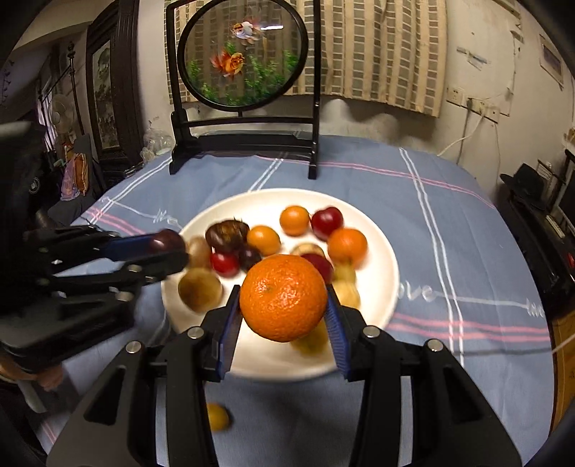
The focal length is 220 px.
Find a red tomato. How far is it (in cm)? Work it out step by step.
Position in the image: (224, 263)
Edge pixels: (223, 277), (225, 253)
Size in the image = √((225 - 223)² + (277 - 253)²) = 24 px
Actual size ≈ 2.6 cm
Distance from the camera = focal length · actual size / size in the image = 220 · 2.6 / 24 = 23.8 cm
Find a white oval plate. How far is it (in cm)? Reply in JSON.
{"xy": [258, 357], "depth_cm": 17.2}
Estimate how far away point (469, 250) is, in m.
0.244
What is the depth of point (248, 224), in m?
0.305
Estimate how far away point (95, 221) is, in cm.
32.7
